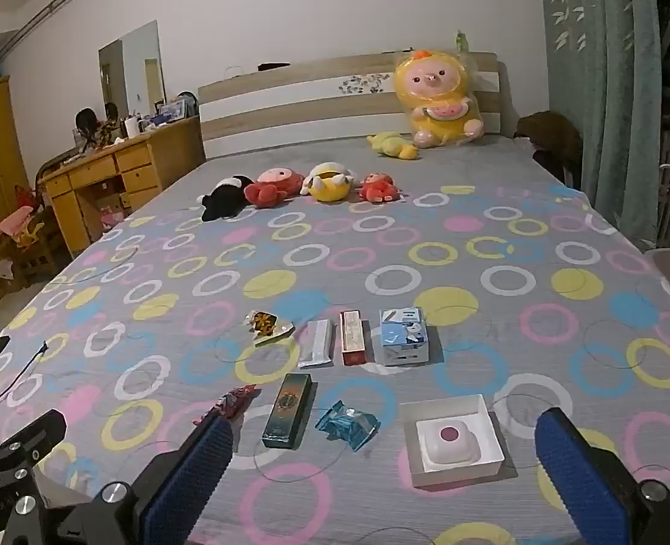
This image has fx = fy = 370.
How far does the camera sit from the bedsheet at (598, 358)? 42.7 cm.
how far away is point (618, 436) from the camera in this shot 31.5 cm.
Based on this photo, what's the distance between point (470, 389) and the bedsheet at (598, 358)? 20.6 cm.
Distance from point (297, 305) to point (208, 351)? 18.1 cm.
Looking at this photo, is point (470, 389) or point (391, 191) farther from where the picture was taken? Point (391, 191).
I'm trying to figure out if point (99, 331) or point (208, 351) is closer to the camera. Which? Point (208, 351).
